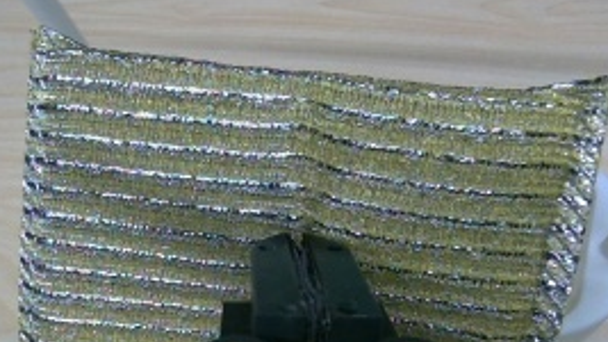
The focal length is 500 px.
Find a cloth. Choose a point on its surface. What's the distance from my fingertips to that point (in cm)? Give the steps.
Where the fingertips would meet: pixel (290, 284), depth ≈ 11.2 cm
Cloth: pixel (226, 178), depth ≈ 10.6 cm
Forward = object depth − fingertip depth = 10.6 − 11.2 = -0.6 cm
Right of the fingertips ≈ -1.4 cm
Down from the fingertips ≈ -2.3 cm
Straight-line distance = √(forward² + right² + down²) = √((-0.6)² + (-1.4)² + (-2.3)²) = 2.8 cm
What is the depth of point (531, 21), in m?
0.21
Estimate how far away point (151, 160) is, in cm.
10.6
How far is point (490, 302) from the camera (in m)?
0.10
